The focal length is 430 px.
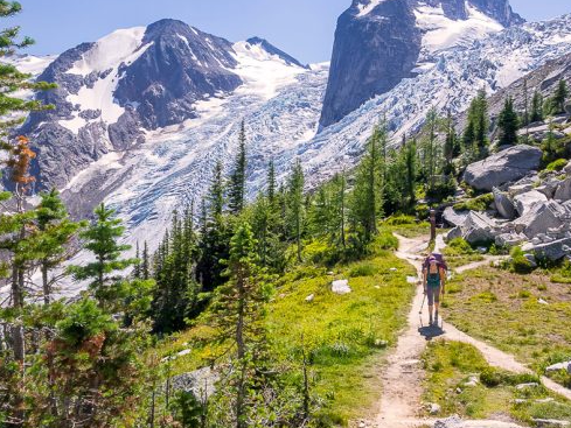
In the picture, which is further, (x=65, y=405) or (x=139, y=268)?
(x=139, y=268)

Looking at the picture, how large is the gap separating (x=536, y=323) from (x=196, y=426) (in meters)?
13.3

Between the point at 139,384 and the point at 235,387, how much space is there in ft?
6.75

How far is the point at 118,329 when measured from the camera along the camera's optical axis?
27.8 ft

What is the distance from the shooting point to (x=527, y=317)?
15911 mm

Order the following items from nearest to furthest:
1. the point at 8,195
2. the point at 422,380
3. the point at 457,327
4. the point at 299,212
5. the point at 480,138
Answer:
the point at 8,195, the point at 422,380, the point at 457,327, the point at 299,212, the point at 480,138

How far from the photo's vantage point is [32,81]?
9116 millimetres

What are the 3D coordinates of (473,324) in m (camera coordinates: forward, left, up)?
(15.68, -7.04, -4.16)

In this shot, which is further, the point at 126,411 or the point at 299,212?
the point at 299,212

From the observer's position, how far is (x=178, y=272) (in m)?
47.5

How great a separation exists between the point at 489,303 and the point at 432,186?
40.5m

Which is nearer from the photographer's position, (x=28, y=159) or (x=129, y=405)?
(x=129, y=405)

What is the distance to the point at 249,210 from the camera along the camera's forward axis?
52106mm

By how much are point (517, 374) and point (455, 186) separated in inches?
1801

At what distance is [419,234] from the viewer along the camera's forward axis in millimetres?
41793

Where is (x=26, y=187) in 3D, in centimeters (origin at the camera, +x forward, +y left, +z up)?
(1369, 791, 82)

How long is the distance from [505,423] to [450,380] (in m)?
2.70

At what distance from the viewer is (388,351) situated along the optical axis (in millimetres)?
14111

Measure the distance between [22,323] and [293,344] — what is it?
8418mm

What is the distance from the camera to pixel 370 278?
26368mm

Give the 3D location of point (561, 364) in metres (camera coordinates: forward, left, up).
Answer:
(11.22, -7.48, -4.09)

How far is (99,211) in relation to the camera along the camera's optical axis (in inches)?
390

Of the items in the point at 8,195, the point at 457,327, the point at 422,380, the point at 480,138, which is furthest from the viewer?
the point at 480,138
